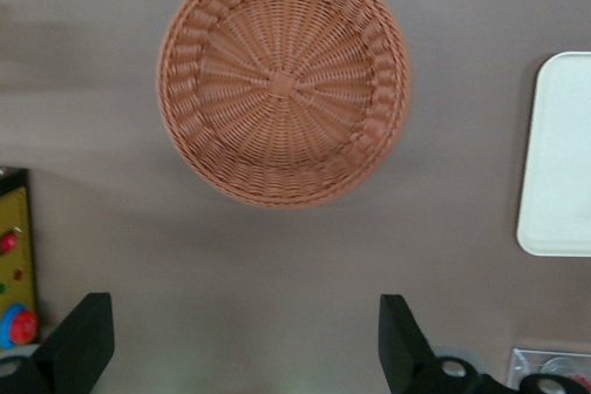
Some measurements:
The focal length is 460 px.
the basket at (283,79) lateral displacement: 1.4 centimetres right
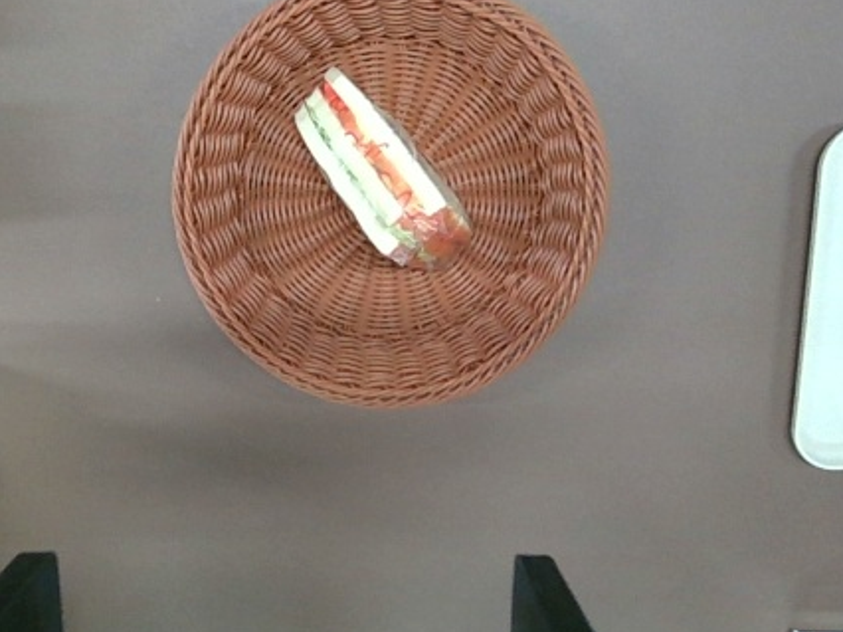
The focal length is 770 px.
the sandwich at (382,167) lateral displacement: 3.4 centimetres right
